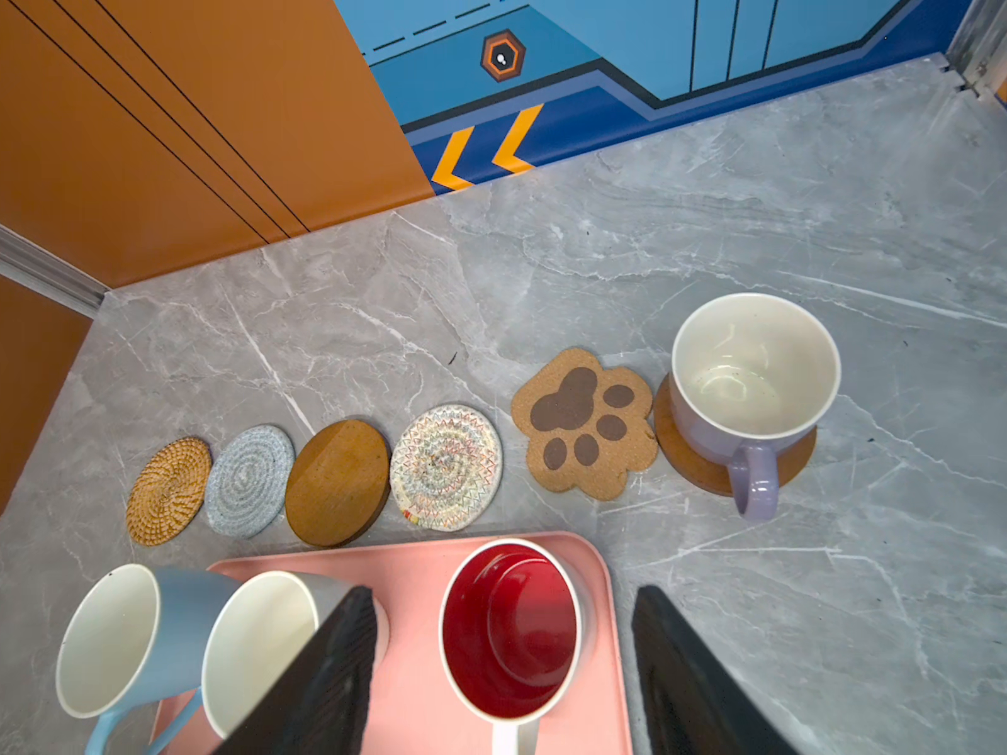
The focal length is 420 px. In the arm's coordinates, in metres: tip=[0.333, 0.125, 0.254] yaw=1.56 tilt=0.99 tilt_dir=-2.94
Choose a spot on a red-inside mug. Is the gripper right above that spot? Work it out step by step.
Red-inside mug: at (510, 628)
Spot straight below the gripper: (610, 605)
Gap right in the picture ≈ -0.072 m
Gap up in the picture ≈ -0.013 m
Picture right, in the arm's axes = (cos(yaw), sin(yaw)) = (cos(1.56), sin(1.56)) = (0.011, 1.000)
Picture up, in the arm's axes = (-sin(yaw), cos(yaw)) = (-1.000, 0.011)
Move = gap right · picture right + gap up · picture up = -0.072 · (0.011, 1.000) + (-0.013) · (-1.000, 0.011) = (0.012, -0.072) m
Goal = tip + move = (0.333, 0.125) + (0.012, -0.072) = (0.345, 0.053) m
Distance to move = √(0.012² + (-0.072)²) = 0.073 m
Lined up (within 0.02 m)? 0.073 ≥ 0.02, so no
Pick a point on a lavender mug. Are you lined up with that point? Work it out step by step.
Lavender mug: at (755, 365)
Spot straight below the gripper: (610, 605)
Gap right in the picture ≈ 0.123 m
Gap up in the picture ≈ 0.143 m
Picture right, in the arm's axes = (cos(yaw), sin(yaw)) = (cos(1.56), sin(1.56)) = (0.011, 1.000)
Picture up, in the arm's axes = (-sin(yaw), cos(yaw)) = (-1.000, 0.011)
Move = gap right · picture right + gap up · picture up = 0.123 · (0.011, 1.000) + 0.143 · (-1.000, 0.011) = (-0.142, 0.125) m
Goal = tip + move = (0.333, 0.125) + (-0.142, 0.125) = (0.191, 0.250) m
Distance to move = √((-0.142)² + 0.125²) = 0.189 m
Lined up (within 0.02 m)? 0.189 ≥ 0.02, so no
